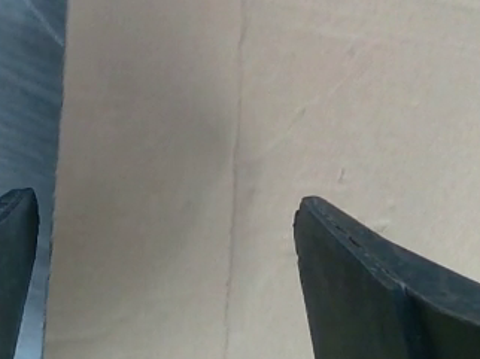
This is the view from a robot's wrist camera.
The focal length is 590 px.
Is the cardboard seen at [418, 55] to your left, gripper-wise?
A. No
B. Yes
A

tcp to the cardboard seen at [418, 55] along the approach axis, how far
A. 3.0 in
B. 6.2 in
A

